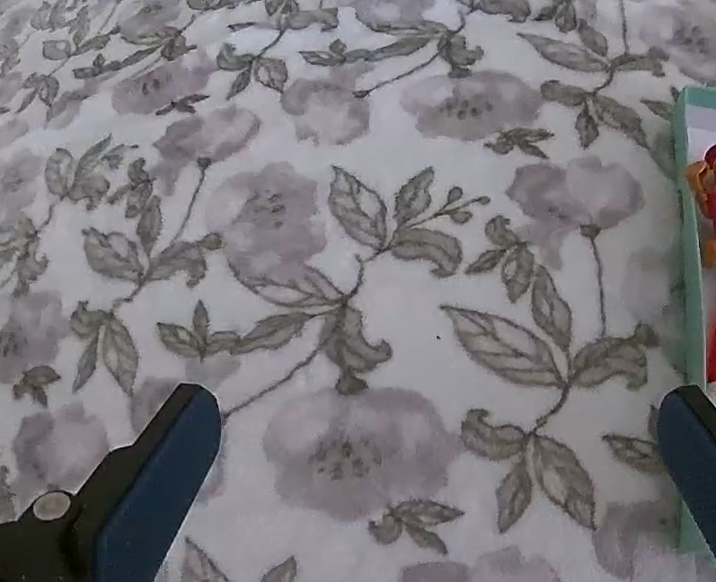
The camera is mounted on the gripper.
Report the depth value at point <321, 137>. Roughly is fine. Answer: I'd say 30 centimetres.
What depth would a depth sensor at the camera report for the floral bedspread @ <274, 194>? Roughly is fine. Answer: I'd estimate 29 centimetres.
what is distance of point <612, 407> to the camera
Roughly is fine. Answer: 21 centimetres, roughly.
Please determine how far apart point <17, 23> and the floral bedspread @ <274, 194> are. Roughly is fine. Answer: About 44 centimetres apart.
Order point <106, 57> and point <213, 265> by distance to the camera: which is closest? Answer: The nearer one is point <213, 265>.
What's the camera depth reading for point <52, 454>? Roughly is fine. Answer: Its depth is about 24 centimetres.
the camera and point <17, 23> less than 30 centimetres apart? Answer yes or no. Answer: No.
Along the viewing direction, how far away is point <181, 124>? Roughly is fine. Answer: It's 33 centimetres away.
